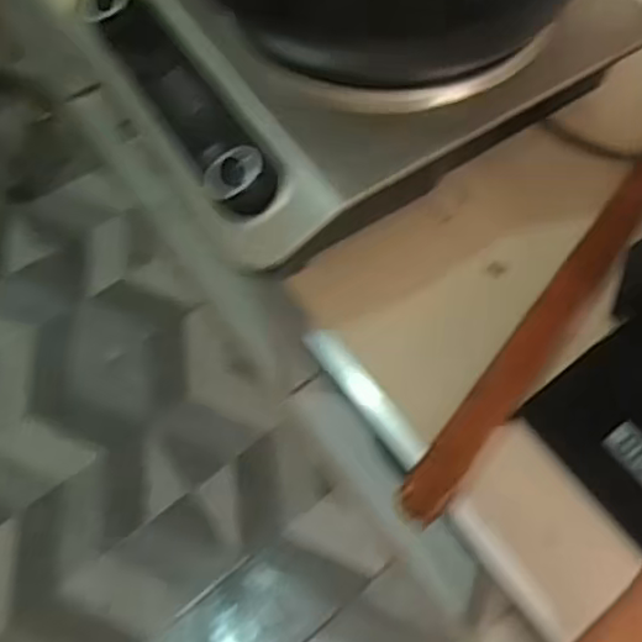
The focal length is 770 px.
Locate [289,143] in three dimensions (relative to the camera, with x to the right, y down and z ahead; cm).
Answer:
(-2.1, -12.4, 53.4)

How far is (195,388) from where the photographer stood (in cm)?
142.1

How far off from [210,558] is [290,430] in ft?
0.711

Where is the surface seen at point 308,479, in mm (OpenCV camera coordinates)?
(-10, 244, 1323)

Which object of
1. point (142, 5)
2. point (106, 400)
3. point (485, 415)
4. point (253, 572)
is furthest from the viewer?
point (106, 400)

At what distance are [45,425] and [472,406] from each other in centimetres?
110.5

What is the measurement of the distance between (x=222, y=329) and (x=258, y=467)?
25.0 centimetres

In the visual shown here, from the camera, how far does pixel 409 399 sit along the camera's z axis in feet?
1.873

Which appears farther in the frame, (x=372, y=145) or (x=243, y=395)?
(x=243, y=395)

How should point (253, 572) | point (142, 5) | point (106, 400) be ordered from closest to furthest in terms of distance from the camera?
1. point (142, 5)
2. point (253, 572)
3. point (106, 400)

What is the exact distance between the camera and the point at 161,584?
129.6 centimetres

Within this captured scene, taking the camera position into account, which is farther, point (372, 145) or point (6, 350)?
point (6, 350)

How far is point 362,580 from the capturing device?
124.5cm

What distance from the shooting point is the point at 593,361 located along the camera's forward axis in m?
0.519

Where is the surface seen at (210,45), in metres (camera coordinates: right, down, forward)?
(-0.084, -0.213, 0.587)

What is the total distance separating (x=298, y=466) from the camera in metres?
1.332

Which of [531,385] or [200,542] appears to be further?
[200,542]

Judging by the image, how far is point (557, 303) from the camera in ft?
1.743

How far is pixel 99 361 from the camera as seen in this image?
1463 millimetres

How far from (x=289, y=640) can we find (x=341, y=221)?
0.888 m

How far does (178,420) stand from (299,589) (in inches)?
12.83

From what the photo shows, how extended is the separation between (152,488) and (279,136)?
2.983 ft

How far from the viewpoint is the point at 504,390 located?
20.28 inches
